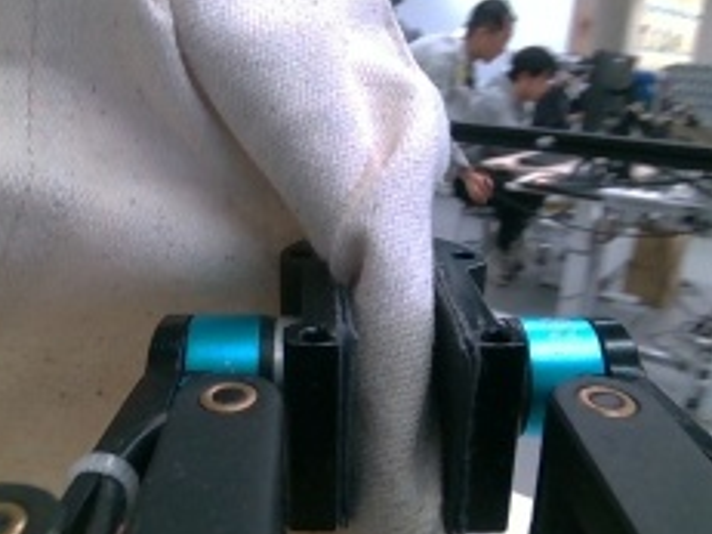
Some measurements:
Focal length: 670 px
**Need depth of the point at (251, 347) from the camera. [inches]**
In this image, the depth of the point at (251, 347) is roughly 3.3 inches.

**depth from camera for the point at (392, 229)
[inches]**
Looking through the camera, the point at (392, 229) is about 3.7 inches away.

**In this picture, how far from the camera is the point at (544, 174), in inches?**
Along the camera's viewing axis, the point at (544, 174) is 96.0 inches out.

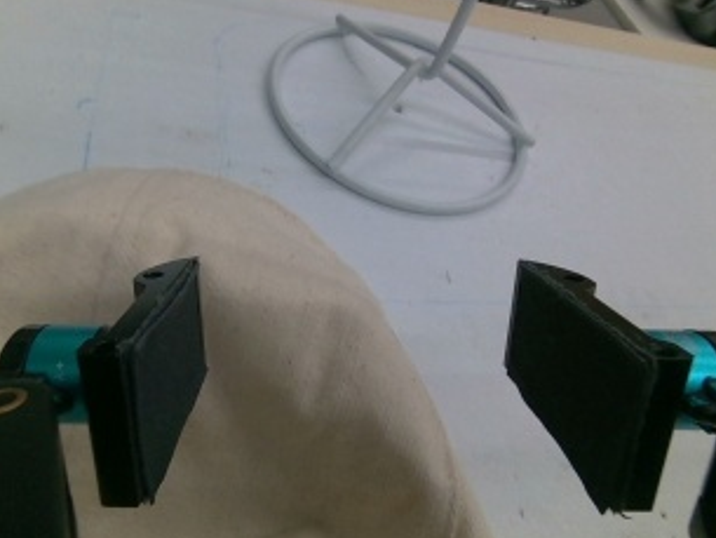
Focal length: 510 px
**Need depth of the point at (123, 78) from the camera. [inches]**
In this image, the depth of the point at (123, 78) is roughly 8.7 inches.

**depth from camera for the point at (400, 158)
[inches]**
Looking through the camera, the point at (400, 158) is about 9.7 inches away.

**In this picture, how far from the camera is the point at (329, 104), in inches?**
Along the camera's viewing axis, the point at (329, 104) is 10.0 inches out.

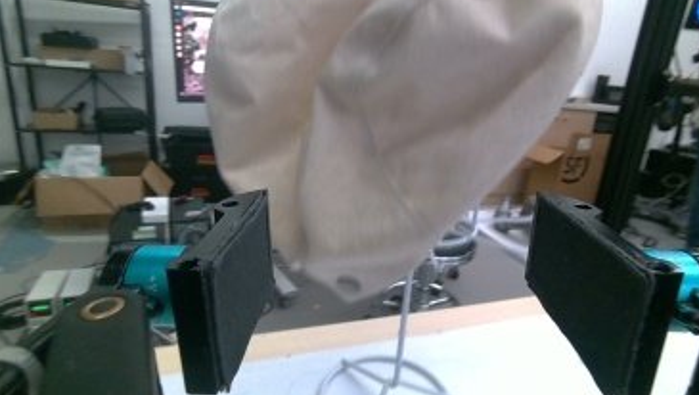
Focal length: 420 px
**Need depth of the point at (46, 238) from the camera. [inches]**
In this image, the depth of the point at (46, 238) is roughly 85.9 inches.

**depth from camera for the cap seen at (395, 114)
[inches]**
Looking through the camera, the cap seen at (395, 114) is about 6.8 inches away.

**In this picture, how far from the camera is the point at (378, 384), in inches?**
Along the camera's viewing axis, the point at (378, 384) is 17.5 inches out.

